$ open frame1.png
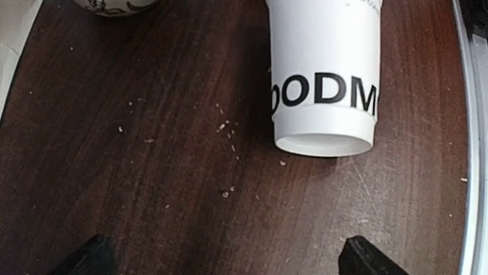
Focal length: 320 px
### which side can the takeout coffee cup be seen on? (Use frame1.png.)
Right.

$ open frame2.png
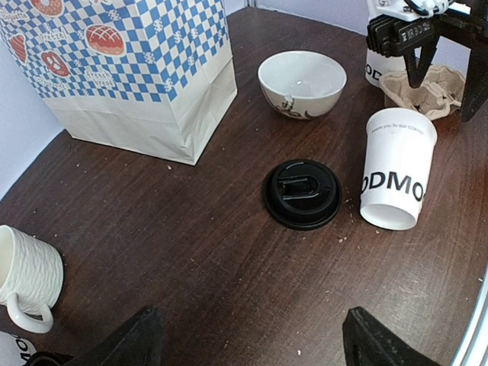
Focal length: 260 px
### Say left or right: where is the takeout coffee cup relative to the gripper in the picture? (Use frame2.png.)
Right.

